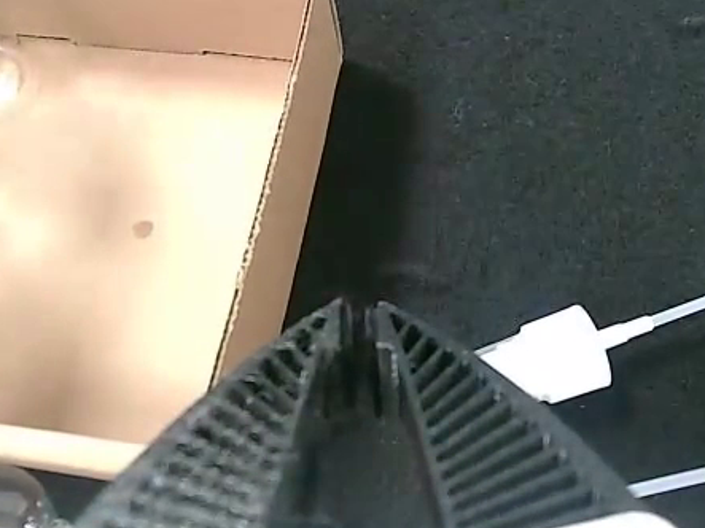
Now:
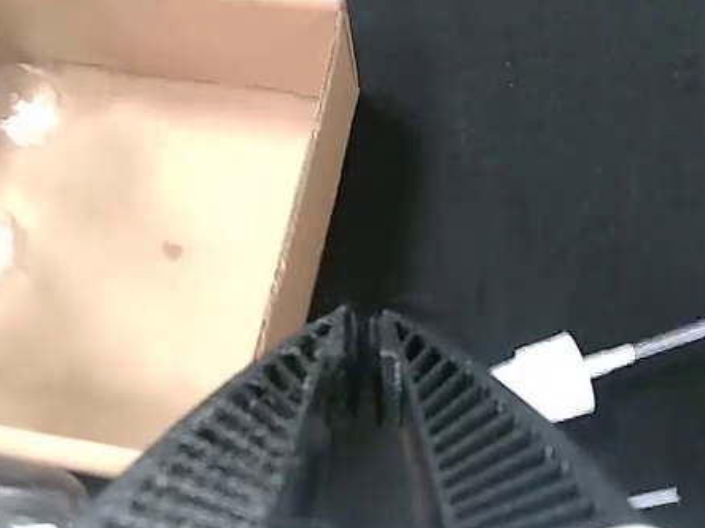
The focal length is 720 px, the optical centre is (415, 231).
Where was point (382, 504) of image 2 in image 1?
[376, 499]
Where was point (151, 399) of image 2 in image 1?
[123, 389]
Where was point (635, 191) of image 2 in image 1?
[645, 152]
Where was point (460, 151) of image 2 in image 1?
[454, 116]
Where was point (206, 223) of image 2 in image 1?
[179, 199]
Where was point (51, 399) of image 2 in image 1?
[9, 393]
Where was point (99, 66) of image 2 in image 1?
[64, 38]
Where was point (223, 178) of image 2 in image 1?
[197, 152]
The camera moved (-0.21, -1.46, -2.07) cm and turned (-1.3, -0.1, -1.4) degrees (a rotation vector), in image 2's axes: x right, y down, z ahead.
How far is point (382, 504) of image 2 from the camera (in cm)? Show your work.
Same point in image 1: (376, 499)
Lens distortion: small
Without the rotation = (376, 499) rotated by (1.3, 0.1, 1.4) degrees = (371, 480)
Parallax in y = 480 − 504 = -24 px
Pixels from centre = 480 − 231 = 249 px
Depth = (focal length × move down − pixels from centre × move ahead) ÷ parallax = (720 × (-1.46) − 249 × (-2.07)) ÷ (-24) = (-1051.2 − (-515.43)) ÷ (-24) = -535.77 ÷ (-24) = 22.3 cm
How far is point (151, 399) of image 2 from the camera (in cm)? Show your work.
Same point in image 1: (123, 389)
Lens distortion: small
Without the rotation = (123, 389) rotated by (1.3, 0.1, 1.4) degrees = (122, 365)
Parallax in y = 365 − 399 = -34 px
Pixels from centre = 365 − 231 = 134 px
Depth = (focal length × move down − pixels from centre × move ahead) ÷ parallax = (720 × (-1.46) − 134 × (-2.07)) ÷ (-34) = (-1051.2 − (-277.38)) ÷ (-34) = -773.82 ÷ (-34) = 22.8 cm
